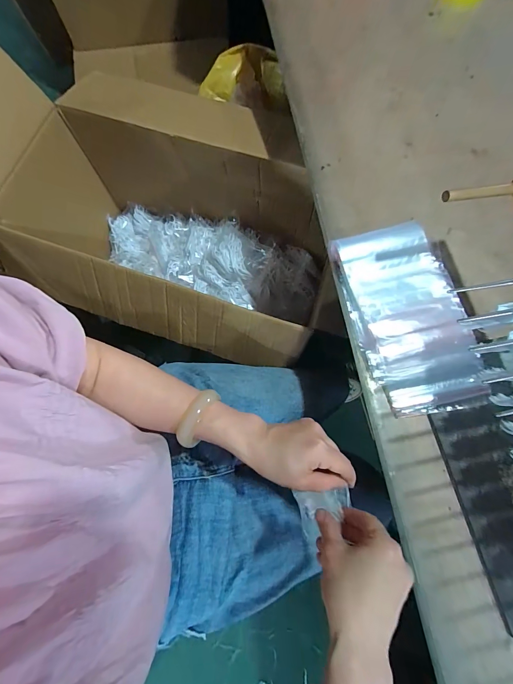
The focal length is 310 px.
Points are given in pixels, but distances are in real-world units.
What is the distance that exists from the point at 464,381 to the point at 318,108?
0.474 m

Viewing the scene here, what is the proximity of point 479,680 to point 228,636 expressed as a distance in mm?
773

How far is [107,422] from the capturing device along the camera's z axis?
30.9 centimetres

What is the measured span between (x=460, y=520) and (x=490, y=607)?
8.4 cm

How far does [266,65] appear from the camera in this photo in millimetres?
708

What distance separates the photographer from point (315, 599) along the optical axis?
32.76 inches

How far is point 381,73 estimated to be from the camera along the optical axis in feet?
1.716

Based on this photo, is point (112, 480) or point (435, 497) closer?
point (112, 480)

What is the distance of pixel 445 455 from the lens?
0.370 meters

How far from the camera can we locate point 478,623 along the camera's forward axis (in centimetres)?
32.9

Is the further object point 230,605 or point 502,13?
point 502,13

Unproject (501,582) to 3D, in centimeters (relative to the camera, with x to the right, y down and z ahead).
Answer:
(25.9, 25.5, 33.2)

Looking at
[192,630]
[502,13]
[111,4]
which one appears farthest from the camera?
[111,4]

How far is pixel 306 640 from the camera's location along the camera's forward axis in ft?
2.541

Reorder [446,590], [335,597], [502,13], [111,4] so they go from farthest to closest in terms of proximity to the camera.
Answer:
[111,4]
[502,13]
[446,590]
[335,597]

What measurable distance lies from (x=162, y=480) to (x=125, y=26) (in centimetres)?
147.8

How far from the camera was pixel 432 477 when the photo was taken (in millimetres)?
366

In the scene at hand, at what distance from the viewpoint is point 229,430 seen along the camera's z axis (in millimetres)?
338

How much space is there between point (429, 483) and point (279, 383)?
0.251m

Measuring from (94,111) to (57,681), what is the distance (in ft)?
2.761

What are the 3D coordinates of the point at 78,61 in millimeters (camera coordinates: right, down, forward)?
(-627, -985, 1103)

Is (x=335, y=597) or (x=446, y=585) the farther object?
(x=446, y=585)

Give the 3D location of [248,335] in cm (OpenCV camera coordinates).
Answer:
(-1.4, -1.1, 56.8)
